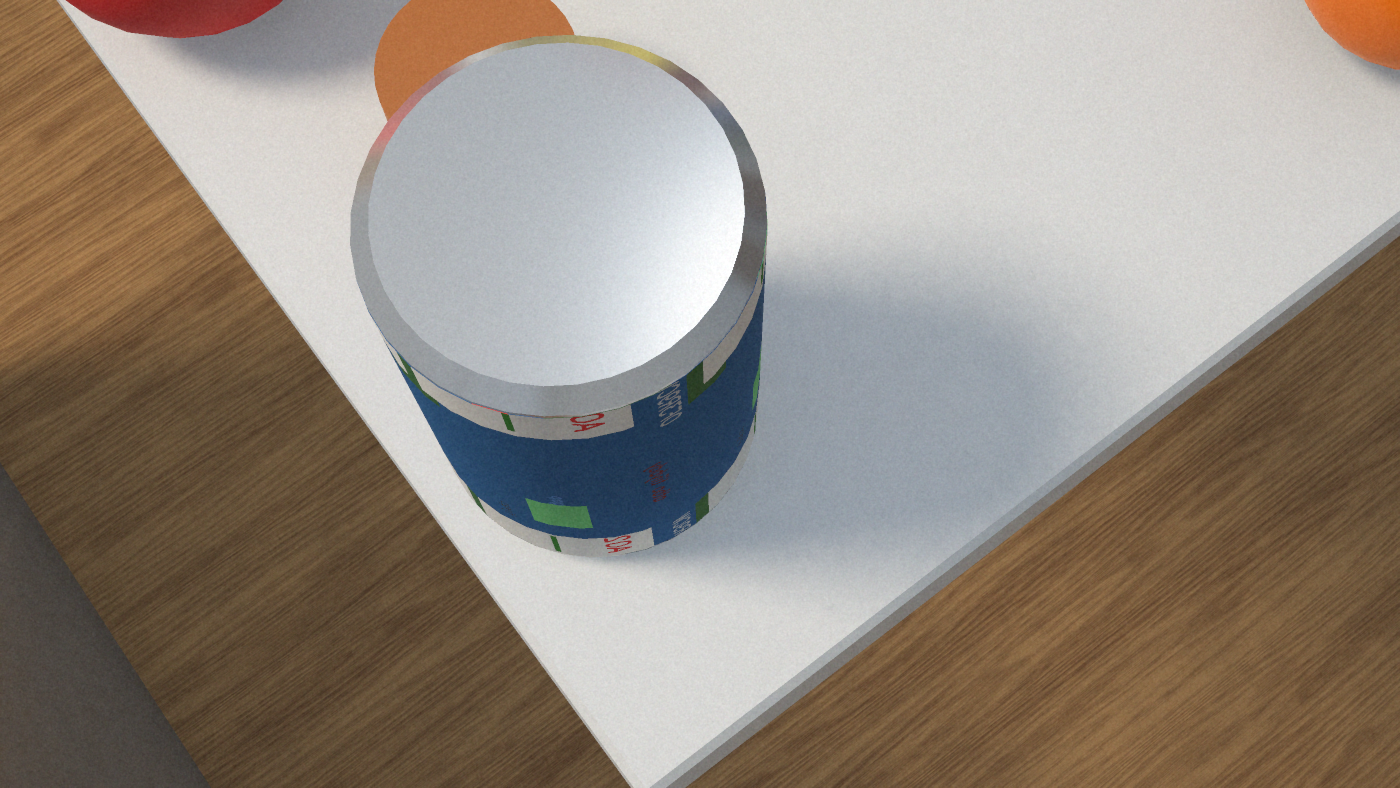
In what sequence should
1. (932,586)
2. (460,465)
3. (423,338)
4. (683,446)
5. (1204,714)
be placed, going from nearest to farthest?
1. (423,338)
2. (683,446)
3. (460,465)
4. (932,586)
5. (1204,714)

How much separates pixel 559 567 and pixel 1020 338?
0.399 feet

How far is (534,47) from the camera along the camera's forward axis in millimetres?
310

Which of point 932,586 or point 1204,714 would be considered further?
point 1204,714

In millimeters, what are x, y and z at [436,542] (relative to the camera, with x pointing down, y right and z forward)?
(105, -186, 1207)

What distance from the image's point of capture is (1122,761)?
1.150 m

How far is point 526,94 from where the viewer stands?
0.306 metres

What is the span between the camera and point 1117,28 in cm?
43.4

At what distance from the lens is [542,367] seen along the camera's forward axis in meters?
0.289

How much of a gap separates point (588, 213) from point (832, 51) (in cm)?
15.5

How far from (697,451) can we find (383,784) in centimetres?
87.8

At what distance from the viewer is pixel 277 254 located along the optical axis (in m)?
0.417

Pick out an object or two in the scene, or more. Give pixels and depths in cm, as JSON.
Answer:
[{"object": "can", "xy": [572, 286], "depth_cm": 29.4}]

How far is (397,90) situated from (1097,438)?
0.594 feet

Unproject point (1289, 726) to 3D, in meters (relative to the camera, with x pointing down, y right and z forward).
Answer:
(0.225, 0.398, 1.156)

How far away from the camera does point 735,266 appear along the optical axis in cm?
29.5

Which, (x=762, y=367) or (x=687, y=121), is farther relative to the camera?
(x=762, y=367)

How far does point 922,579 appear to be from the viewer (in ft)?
1.276
